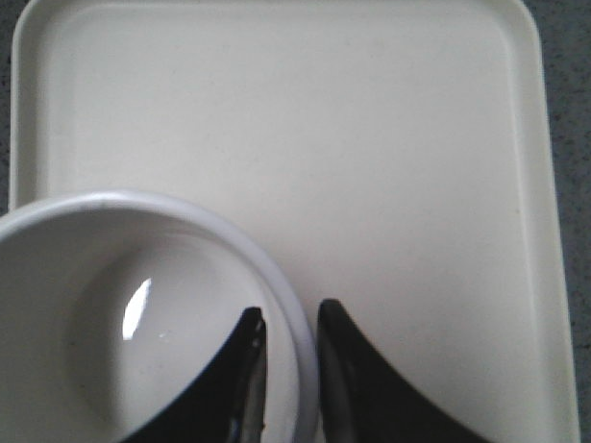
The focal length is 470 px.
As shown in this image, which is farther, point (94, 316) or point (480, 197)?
point (480, 197)

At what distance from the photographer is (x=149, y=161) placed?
197mm

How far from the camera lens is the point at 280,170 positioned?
20.2cm

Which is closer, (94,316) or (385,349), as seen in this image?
(94,316)

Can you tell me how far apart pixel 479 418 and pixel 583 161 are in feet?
0.408

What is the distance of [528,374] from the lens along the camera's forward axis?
0.673 feet

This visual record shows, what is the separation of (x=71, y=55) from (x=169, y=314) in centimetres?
11.6

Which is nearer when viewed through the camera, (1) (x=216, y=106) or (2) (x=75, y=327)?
(2) (x=75, y=327)

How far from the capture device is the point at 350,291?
7.90 inches

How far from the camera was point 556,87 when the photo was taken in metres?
0.222

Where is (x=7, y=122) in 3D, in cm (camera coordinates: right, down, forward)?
(-11.9, -4.1, 19.5)

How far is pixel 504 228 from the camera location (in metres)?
0.210

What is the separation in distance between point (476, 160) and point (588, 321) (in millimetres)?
87

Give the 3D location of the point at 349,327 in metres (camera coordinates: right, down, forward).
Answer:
(0.011, 0.022, 0.100)

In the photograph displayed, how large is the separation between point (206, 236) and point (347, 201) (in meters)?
0.067

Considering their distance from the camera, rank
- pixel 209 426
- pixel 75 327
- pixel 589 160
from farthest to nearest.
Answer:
pixel 589 160 > pixel 75 327 > pixel 209 426

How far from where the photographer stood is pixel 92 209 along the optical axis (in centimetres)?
11.9

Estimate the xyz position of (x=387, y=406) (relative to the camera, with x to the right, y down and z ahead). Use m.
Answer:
(0.014, 0.027, 0.072)

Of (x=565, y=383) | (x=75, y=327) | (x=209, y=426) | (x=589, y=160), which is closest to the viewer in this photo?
(x=209, y=426)

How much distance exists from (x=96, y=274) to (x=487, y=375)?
0.162m

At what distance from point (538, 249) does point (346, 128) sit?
0.320 feet

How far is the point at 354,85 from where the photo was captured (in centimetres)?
20.9

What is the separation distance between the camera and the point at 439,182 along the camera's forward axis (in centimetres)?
20.9
